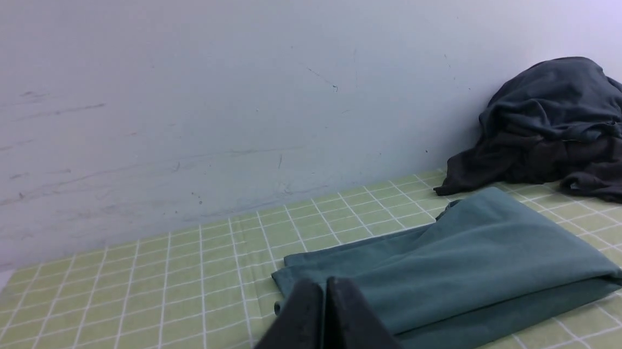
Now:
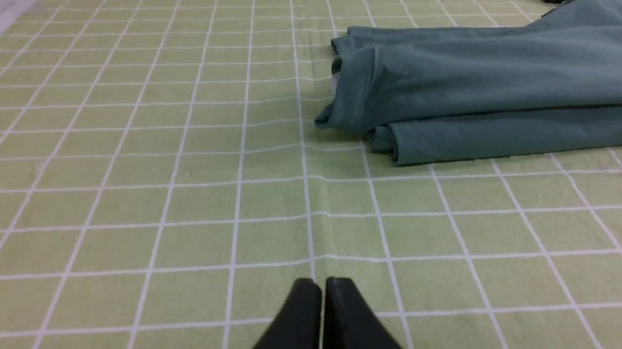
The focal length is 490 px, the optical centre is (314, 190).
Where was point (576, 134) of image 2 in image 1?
[482, 331]
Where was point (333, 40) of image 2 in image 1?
[273, 275]
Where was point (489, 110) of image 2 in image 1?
[407, 329]
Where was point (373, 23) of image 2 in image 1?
[305, 247]
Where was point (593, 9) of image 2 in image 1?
[472, 209]
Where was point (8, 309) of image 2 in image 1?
out of view
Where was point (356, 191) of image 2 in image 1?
out of view
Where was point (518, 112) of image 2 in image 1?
[431, 324]
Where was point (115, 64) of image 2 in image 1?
[83, 342]
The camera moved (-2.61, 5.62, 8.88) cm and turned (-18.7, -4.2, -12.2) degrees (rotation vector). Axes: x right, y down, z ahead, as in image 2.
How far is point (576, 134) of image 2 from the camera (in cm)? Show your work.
Match in image 1: (482, 331)
Lens distortion: small
Without the rotation = (482, 331) rotated by (18.7, 4.2, 12.2) degrees = (497, 205)
Parallax in x = 497 − 576 = -79 px
Pixels from centre = 497 − 314 = 183 px
Depth = (focal length × move right − pixels from centre × move ahead) ÷ parallax = (490 × (-2.61) − 183 × 8.88) ÷ (-79) = (-1278.9 − 1625.04) ÷ (-79) = -2903.94 ÷ (-79) = 36.8 cm
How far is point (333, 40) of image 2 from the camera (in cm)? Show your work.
Match in image 1: (273, 275)
Lens distortion: small
Without the rotation = (273, 275) rotated by (18.7, 4.2, 12.2) degrees = (309, 108)
Parallax in y = 108 − 40 = 68 px
Pixels from centre = 108 − 190 = -82 px
Depth = (focal length × move down − pixels from centre × move ahead) ÷ parallax = (490 × 5.62 − (-82) × 8.88) ÷ 68 = (2753.8 − (-728.16)) ÷ 68 = 3481.96 ÷ 68 = 51.2 cm
